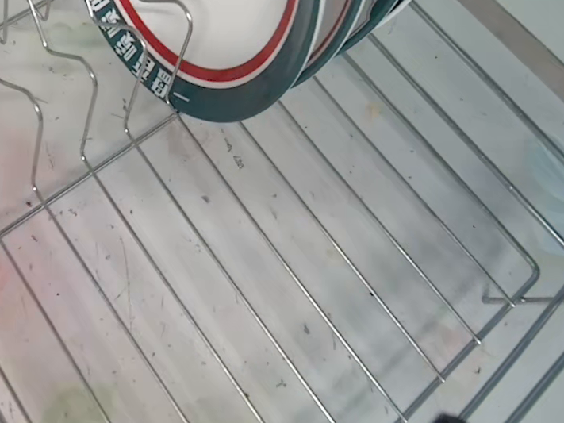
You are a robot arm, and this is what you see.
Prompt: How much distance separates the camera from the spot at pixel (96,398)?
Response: 11.2 in.

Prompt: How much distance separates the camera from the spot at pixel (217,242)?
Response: 12.9 in.

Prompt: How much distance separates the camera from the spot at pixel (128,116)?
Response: 12.9 in.

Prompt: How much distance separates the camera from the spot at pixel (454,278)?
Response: 14.5 in.

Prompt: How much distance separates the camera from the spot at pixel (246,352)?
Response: 12.4 in.

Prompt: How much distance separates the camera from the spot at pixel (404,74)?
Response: 15.8 in.

